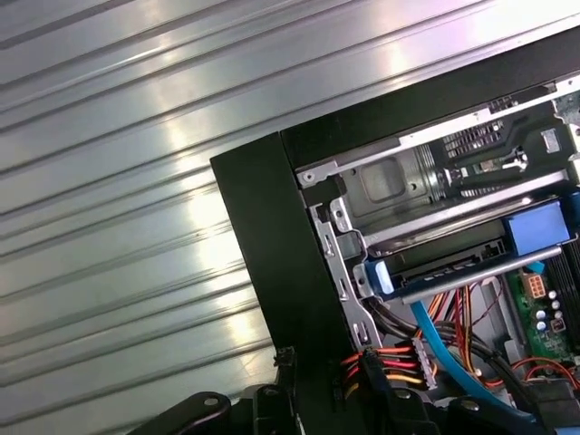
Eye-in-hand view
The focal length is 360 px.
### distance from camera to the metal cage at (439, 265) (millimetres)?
187 millimeters

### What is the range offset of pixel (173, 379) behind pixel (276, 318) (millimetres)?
182 millimeters

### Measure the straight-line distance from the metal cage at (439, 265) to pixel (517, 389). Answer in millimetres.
159 millimeters

